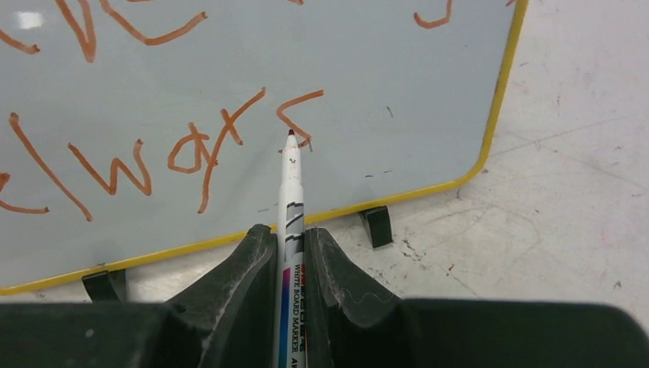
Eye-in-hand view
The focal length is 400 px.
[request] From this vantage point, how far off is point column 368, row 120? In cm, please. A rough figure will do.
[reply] 21 cm.
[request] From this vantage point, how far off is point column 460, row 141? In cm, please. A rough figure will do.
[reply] 24 cm.
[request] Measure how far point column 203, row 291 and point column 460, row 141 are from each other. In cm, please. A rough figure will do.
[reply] 19 cm.
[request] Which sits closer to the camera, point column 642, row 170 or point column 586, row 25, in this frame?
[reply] Point column 642, row 170.
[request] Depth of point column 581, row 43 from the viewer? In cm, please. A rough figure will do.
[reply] 36 cm.
